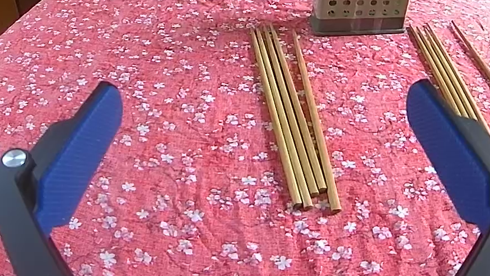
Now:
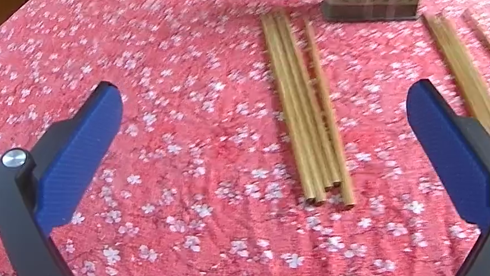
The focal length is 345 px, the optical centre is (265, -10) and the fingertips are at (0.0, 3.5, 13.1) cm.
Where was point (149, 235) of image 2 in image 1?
[144, 239]
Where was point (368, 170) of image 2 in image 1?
[354, 177]
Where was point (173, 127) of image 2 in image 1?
[166, 137]
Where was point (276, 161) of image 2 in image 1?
[265, 169]
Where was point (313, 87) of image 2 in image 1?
[301, 99]
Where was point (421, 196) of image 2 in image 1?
[406, 201]
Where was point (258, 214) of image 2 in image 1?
[248, 219]
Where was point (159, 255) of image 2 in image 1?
[154, 258]
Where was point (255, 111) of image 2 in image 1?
[245, 122]
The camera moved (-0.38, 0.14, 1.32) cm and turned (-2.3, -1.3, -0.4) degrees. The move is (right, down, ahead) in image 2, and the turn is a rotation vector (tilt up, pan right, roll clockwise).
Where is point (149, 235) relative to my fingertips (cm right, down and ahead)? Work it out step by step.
In image 1: (144, 239)
Lens distortion: too large to triangulate
Depth by eye ~ 17.2 cm
Right of the camera ~ -7.5 cm
Down from the camera ~ 15.8 cm
From the fingertips = (right, down, depth) - fingertips = (-7.5, 15.8, 17.2) - (0.0, 3.5, 13.1) = (-7.5, 12.3, 4.1) cm
Would closing now pinch that exact spot? no
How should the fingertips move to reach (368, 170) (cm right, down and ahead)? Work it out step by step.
In image 1: (354, 177)
Lens distortion: too large to triangulate
Depth by eye ~ 22.6 cm
Right of the camera ~ 7.7 cm
Down from the camera ~ 13.6 cm
From the fingertips = (right, down, depth) - fingertips = (7.7, 13.6, 22.6) - (0.0, 3.5, 13.1) = (7.7, 10.1, 9.5) cm
Would closing now pinch that exact spot? no
